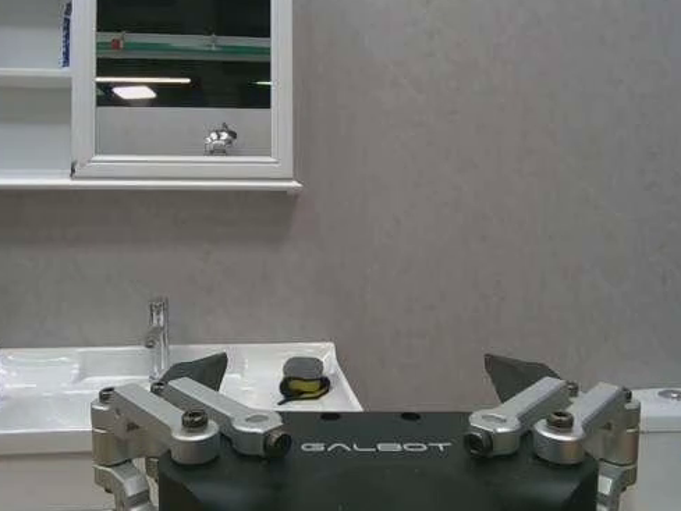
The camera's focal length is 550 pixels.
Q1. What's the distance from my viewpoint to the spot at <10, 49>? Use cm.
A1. ~120.8 cm

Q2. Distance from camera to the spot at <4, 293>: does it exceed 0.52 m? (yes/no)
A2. yes

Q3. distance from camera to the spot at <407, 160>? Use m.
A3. ~1.336 m

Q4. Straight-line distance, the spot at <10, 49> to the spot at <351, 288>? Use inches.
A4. ~38.0 in

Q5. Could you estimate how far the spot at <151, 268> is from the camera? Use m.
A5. ~1.274 m

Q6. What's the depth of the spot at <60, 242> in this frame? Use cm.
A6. ~124.7 cm

